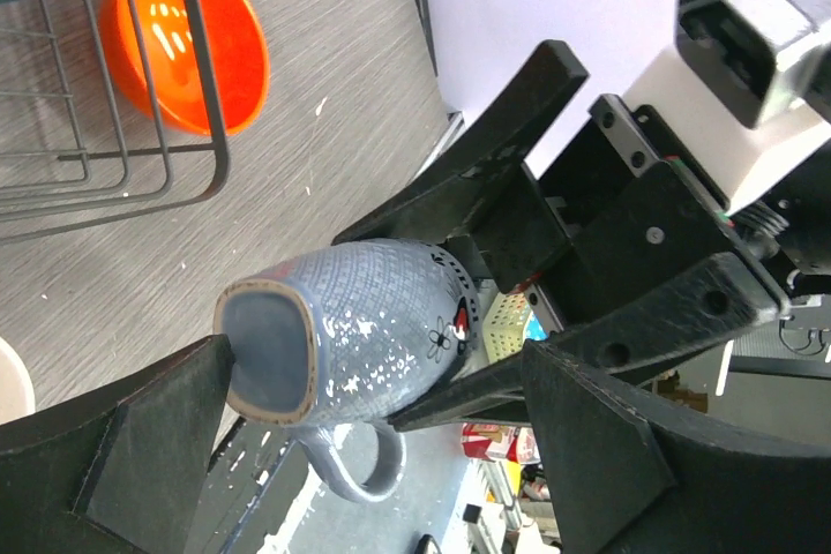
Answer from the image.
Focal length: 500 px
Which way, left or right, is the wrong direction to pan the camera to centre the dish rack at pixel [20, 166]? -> right
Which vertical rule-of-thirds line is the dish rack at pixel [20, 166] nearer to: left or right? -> left
